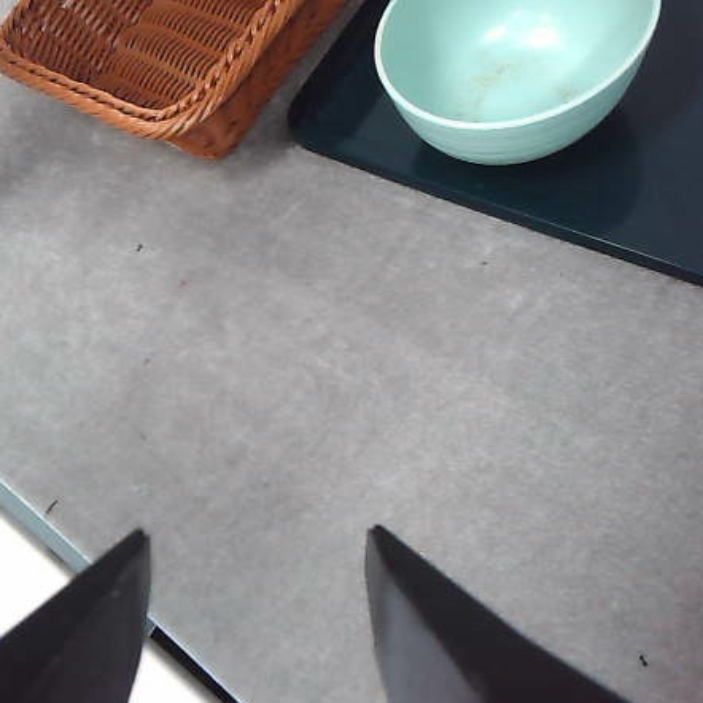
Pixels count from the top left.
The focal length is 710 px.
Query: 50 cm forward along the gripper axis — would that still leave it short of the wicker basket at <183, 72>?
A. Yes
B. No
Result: B. No
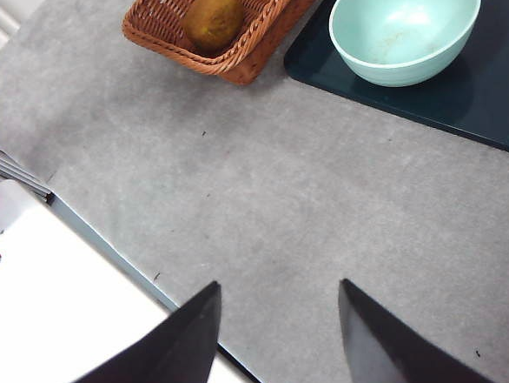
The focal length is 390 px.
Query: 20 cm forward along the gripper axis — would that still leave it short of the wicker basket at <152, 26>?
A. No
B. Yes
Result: B. Yes
